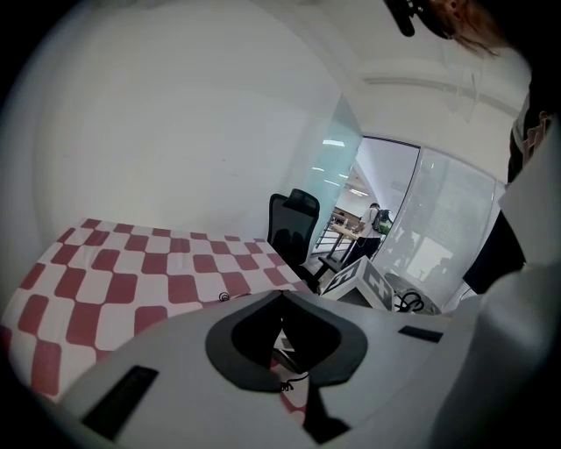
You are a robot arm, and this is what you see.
Prompt: Can you tell how far pixel column 314, row 130 is from the camera?
Response: ~1.20 meters.

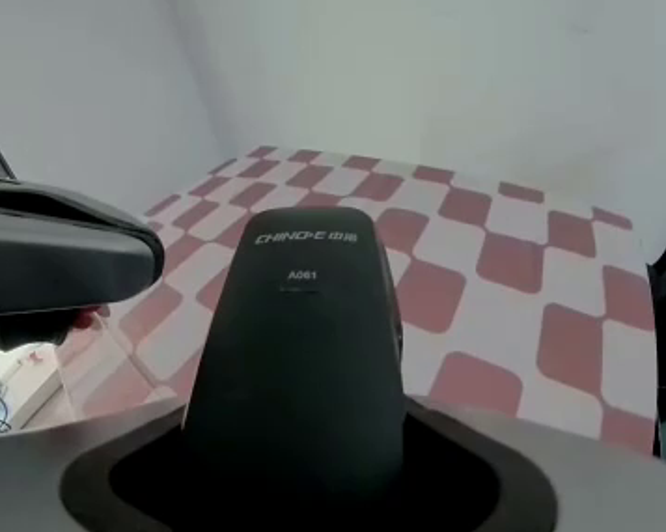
Prompt: Can you tell how far pixel column 41, row 301 is from the camera?
Response: ~0.06 meters.

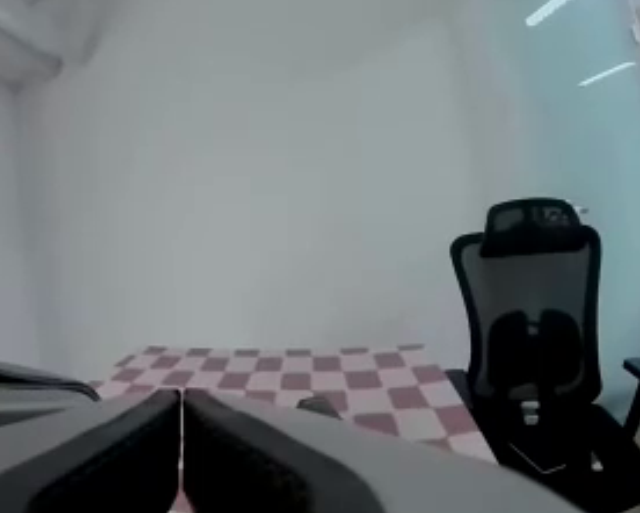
Prompt: Can you tell how far pixel column 219, row 19 is from the camera?
Response: ~1.32 meters.

